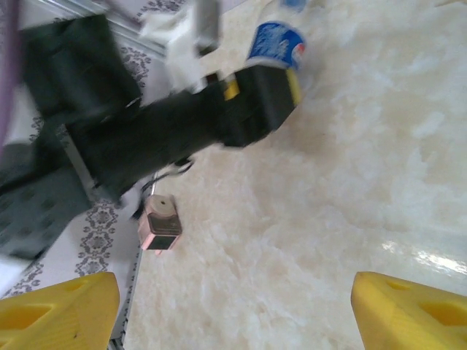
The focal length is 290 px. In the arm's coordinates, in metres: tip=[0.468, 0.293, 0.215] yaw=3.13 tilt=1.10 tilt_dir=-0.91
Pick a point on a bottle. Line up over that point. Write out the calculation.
Bottle: pixel (289, 54)
Spot straight below the gripper: (439, 275)
Error right in the picture ≈ -0.070 m
Error up in the picture ≈ 0.215 m
Picture right, in the arm's axes = (cos(yaw), sin(yaw)) = (cos(3.13), sin(3.13)) = (-1.000, 0.012)
Picture up, in the arm's axes = (-sin(yaw), cos(yaw)) = (-0.012, -1.000)
Move = error right * picture right + error up * picture up = -0.070 * (-1.000, 0.012) + 0.215 * (-0.012, -1.000) = (0.067, -0.216) m
Target = tip + move = (0.468, 0.293) + (0.067, -0.216) = (0.535, 0.077) m
Distance to move = sqrt(0.067^2 + (-0.216)^2) = 0.226 m
Lined up to begin with (within 0.02 m)? 0.226 >= 0.02, so no
